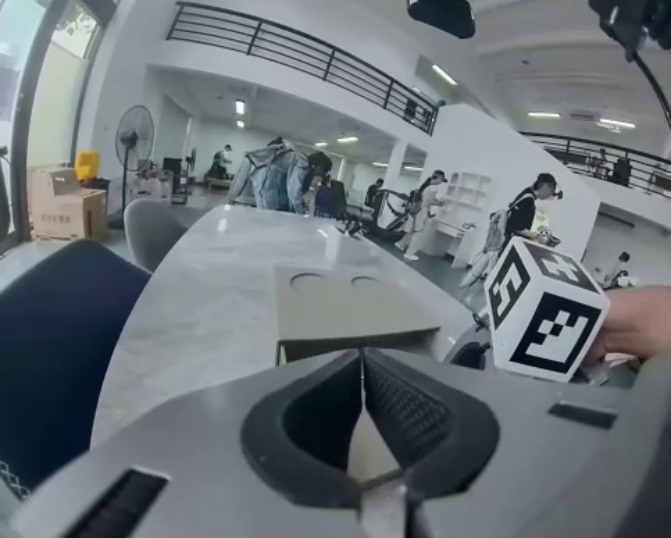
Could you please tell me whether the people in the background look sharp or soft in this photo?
The people in the background look rather soft, without much fine detail.

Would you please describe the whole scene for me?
A gripper with dark, textured fingers is held over a pale, marble-like table with an open cardboard box on it, and a hand is visible at the right near a cube printed with black-and-white markers. Chairs stand beside the table, and a standing fan and cardboard boxes are off to the left. Several people are busy in the large white room behind, which has upper levels with dark railings.

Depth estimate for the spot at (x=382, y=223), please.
4.15m

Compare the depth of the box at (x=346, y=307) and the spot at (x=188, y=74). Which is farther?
the spot at (x=188, y=74)

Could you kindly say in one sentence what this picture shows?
It shows a wide-angle view from a gripper over a pale table with an open box, with several people in a large white indoor space behind it.

